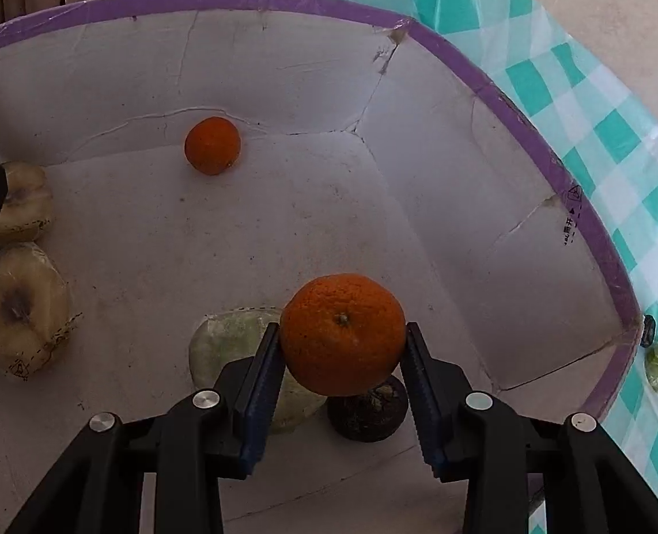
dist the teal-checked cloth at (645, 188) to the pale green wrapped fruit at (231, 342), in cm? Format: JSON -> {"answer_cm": 49.3}
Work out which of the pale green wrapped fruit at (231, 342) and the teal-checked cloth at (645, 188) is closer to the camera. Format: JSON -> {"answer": "pale green wrapped fruit"}
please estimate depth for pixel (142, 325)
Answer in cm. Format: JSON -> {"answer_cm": 17.2}
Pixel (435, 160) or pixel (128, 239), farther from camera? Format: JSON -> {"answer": "pixel (435, 160)"}
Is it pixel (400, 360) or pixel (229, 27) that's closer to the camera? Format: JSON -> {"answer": "pixel (400, 360)"}
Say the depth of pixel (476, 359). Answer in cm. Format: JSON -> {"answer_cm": 22.0}
